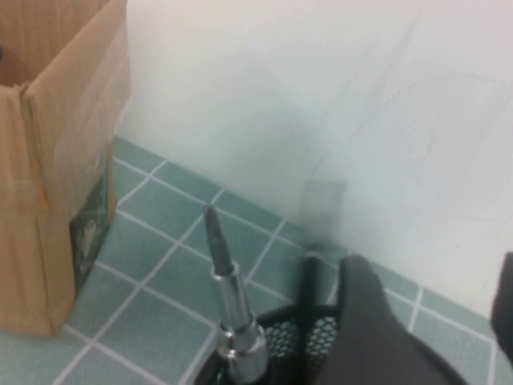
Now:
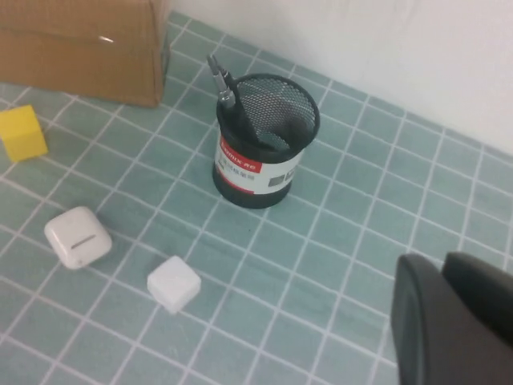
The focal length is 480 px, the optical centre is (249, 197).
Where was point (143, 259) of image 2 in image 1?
out of view
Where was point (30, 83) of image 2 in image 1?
out of view
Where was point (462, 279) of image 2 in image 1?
on the gripper
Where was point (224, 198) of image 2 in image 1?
out of view
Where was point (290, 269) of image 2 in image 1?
out of view
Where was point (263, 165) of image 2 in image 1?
out of view
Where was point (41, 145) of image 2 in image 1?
out of view
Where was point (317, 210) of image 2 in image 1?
out of view
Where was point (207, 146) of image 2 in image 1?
out of view
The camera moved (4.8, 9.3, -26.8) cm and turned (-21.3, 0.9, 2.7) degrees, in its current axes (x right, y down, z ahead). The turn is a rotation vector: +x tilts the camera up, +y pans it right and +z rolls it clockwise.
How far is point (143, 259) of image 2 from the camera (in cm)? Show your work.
Match in image 1: out of view, so can't triangulate
Estimated depth ~ 48.4 cm
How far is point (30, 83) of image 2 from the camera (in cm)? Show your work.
Match in image 1: out of view, so can't triangulate
Estimated depth ~ 57.0 cm
